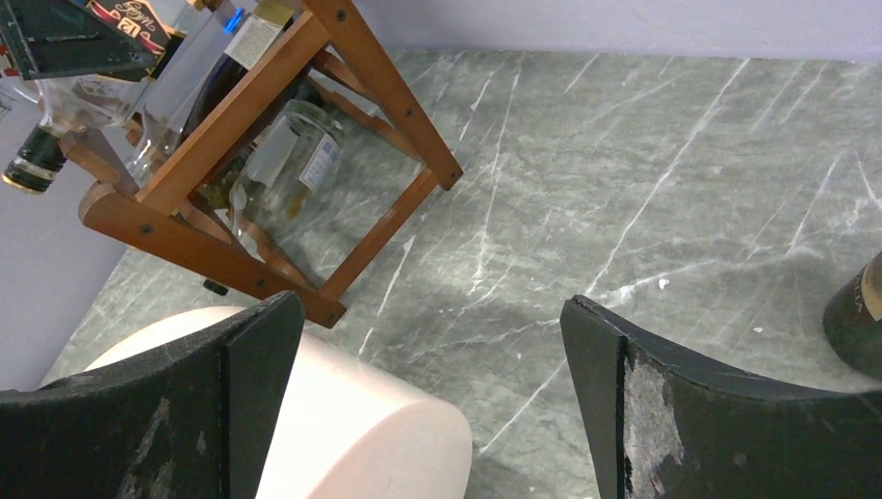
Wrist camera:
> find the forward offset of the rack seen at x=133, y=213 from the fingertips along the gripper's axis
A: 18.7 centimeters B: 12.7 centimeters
B
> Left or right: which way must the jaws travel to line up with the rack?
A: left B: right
A
